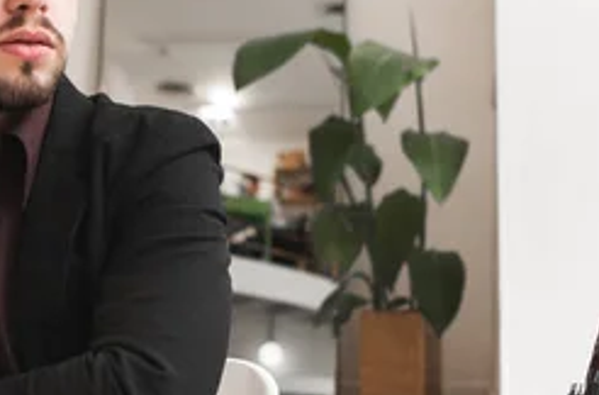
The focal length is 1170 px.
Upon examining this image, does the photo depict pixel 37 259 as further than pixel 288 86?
No

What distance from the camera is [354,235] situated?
3601 millimetres

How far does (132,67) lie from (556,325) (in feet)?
6.69

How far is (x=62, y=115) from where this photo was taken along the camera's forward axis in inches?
52.5

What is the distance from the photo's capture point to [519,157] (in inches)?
116

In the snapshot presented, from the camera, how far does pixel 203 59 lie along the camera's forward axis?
4266 millimetres

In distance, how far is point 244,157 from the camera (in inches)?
167

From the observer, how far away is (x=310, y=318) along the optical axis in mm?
4126

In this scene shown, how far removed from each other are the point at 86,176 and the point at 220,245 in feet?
0.55

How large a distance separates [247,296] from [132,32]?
42.0 inches

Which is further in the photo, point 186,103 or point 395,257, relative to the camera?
point 186,103

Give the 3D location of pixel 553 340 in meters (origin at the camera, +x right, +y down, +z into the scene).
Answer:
(0.63, 0.35, 2.92)

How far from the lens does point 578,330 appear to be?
2.91 meters

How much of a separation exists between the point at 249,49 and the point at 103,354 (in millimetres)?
2410

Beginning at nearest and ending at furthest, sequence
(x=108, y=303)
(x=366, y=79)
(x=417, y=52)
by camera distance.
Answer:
(x=108, y=303) → (x=366, y=79) → (x=417, y=52)

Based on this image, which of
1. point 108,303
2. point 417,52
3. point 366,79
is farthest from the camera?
point 417,52

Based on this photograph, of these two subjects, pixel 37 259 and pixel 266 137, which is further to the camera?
pixel 266 137

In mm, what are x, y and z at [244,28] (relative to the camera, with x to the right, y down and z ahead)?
(-200, -615, 4229)

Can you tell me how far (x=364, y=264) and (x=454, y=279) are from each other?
718 mm

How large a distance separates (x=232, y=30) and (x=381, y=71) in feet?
3.71

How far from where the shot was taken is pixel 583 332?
9.53 ft

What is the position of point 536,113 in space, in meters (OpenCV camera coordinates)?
(0.59, -0.21, 2.94)

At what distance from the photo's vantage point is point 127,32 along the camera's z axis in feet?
14.2
